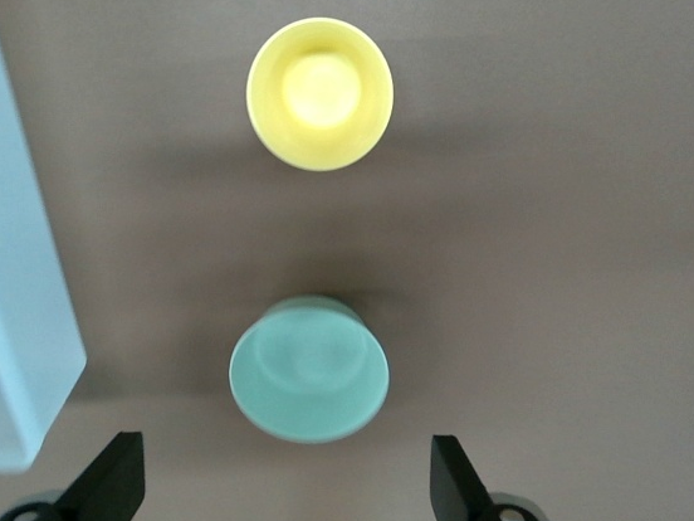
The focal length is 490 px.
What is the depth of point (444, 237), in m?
0.371
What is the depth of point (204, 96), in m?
0.332
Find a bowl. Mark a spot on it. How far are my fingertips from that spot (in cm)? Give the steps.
Where the fingertips would meet: at (290, 442), depth: about 16.4 cm
Bowl: at (308, 369), depth: about 41.9 cm
Forward = object depth - fingertip depth = 41.9 - 16.4 = 25.5 cm
Right of the fingertips: about 0.0 cm
Down from the fingertips: about 3.3 cm
Straight-line distance = sqrt(forward^2 + right^2 + down^2) = sqrt(25.5^2 + 0.0^2 + 3.3^2) = 25.7 cm
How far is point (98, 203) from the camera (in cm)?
36.2
